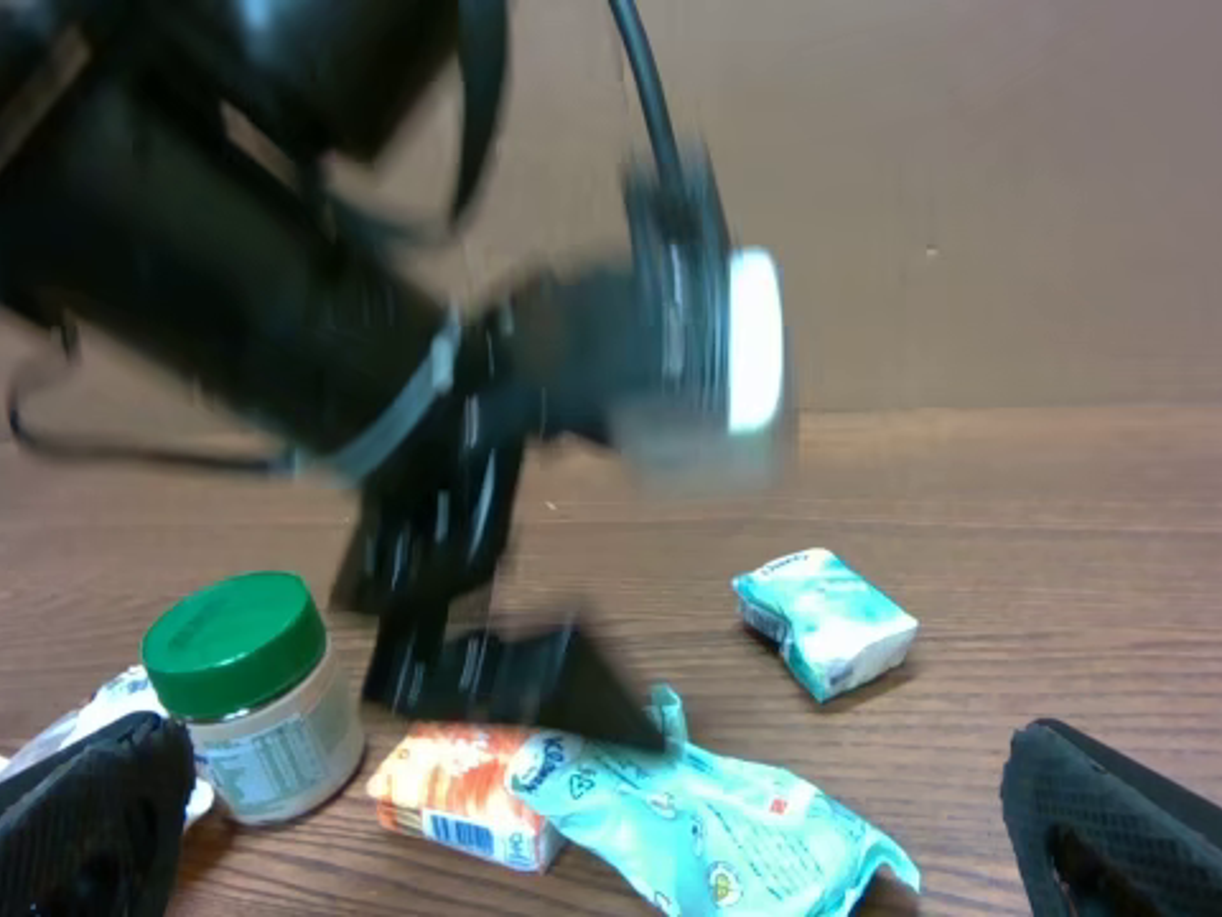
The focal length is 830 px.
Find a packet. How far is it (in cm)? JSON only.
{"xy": [838, 627], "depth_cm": 34.7}
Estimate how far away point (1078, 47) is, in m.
0.478
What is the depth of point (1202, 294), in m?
0.520
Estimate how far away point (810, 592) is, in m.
0.368
